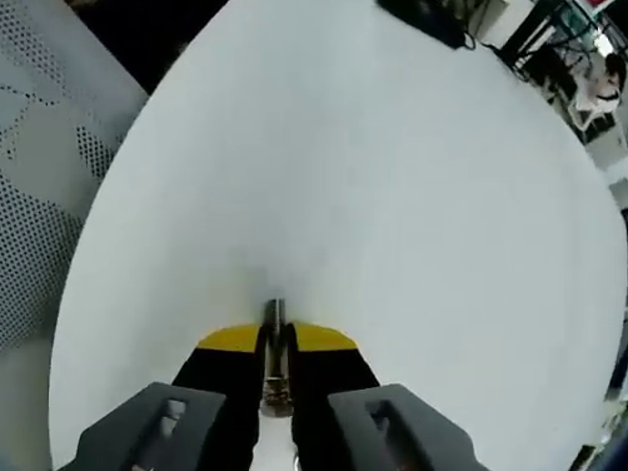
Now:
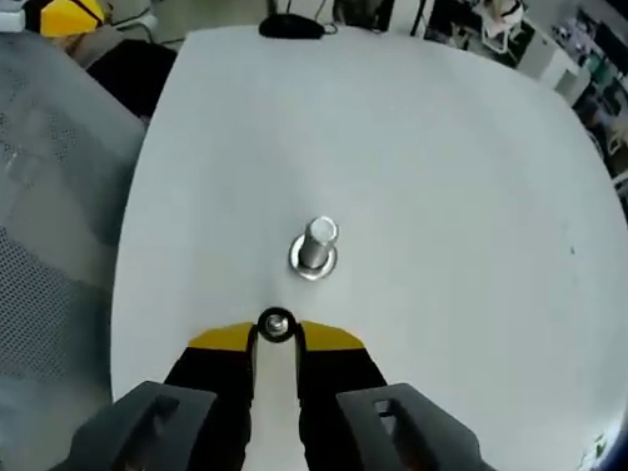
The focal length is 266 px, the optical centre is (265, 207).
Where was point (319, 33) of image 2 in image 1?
[458, 41]
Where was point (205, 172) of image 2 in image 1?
[212, 242]
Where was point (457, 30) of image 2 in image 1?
[548, 84]
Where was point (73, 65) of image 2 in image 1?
out of view
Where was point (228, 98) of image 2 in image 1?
[301, 90]
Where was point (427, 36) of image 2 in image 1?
[518, 76]
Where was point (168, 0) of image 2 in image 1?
out of view
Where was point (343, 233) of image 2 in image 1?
hidden
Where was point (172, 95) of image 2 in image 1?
[209, 47]
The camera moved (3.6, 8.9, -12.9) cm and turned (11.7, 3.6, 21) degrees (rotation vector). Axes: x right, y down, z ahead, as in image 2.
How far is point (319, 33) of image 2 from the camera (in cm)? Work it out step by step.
In image 1: (458, 41)
Lens distortion: too large to triangulate
Depth by eye ≈ 37.1 cm
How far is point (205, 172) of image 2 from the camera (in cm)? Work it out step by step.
In image 1: (212, 242)
Lens distortion: small
Without the rotation = (212, 242) rotated by (-11.7, -3.6, -21) degrees = (219, 321)
Parallax in y = 321 - 172 = 149 px
Pixels from centre = 321 - 207 = 114 px
Depth = (focal length * move down - pixels from centre * move ahead) / parallax = (266 * 8.9 - 114 * (-12.9)) / 149 = (2367.4 - (-1470.6)) / 149 = 3838 / 149 = 25.8 cm
